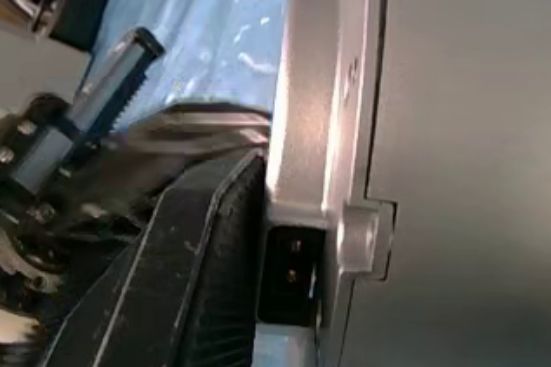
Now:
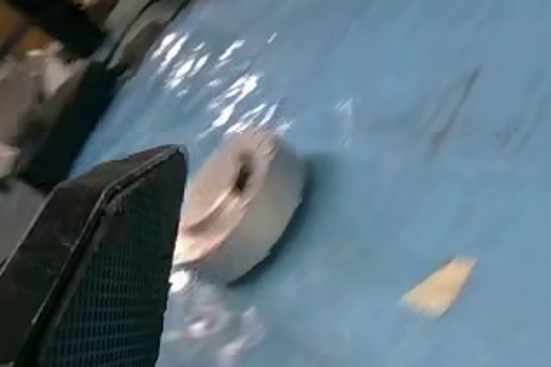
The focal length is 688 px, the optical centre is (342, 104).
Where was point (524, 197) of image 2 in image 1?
out of view
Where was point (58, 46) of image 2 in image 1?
out of view
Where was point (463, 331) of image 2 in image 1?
out of view
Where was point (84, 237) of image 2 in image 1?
on the gripper
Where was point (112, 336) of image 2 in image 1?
on the gripper
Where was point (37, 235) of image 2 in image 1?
on the gripper
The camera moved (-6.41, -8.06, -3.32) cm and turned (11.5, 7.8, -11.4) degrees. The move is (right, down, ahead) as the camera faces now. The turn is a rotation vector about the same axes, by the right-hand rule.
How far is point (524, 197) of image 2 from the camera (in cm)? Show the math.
Match in image 1: out of view, so can't triangulate
Depth by eye ≈ 28.4 cm
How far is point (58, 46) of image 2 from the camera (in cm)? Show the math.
Match in image 1: out of view, so can't triangulate
Depth by eye ≈ 105.1 cm
